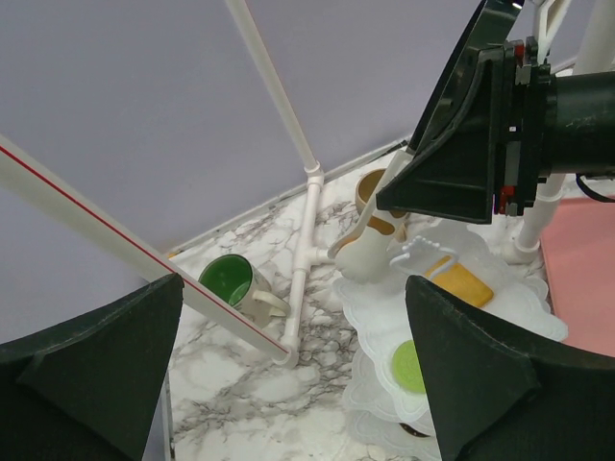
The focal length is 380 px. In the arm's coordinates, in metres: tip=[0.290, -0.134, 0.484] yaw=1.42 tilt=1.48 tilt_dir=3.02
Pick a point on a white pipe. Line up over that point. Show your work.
White pipe: at (24, 177)
Where the gripper would land: (404, 429)
Offset right in the picture ≈ -0.155 m
Offset up in the picture ≈ 0.078 m
Picture right, in the arm's axes = (cos(yaw), sin(yaw)) = (cos(1.42), sin(1.42)) = (0.150, 0.989)
Picture up, in the arm's axes = (-sin(yaw), cos(yaw)) = (-0.989, 0.150)
Move = offset right · picture right + offset up · picture up = -0.155 · (0.150, 0.989) + 0.078 · (-0.989, 0.150) = (-0.100, -0.142) m
Goal = tip + move = (0.290, -0.134) + (-0.100, -0.142) = (0.190, -0.276) m
Distance to move = √((-0.100)² + (-0.142)²) = 0.174 m
Lined up before moving (within 0.02 m)? 0.174 ≥ 0.02, so no
